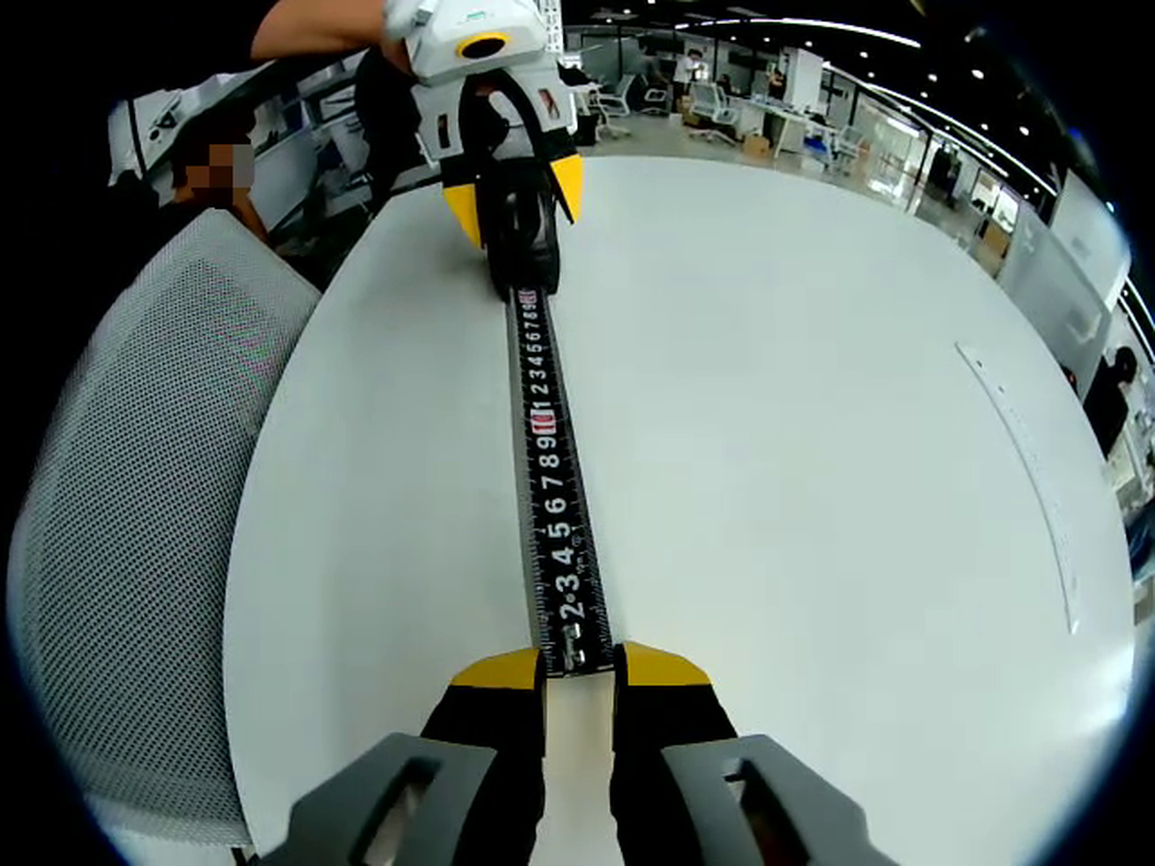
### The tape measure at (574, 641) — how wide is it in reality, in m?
0.025

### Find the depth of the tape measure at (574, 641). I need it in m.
0.114

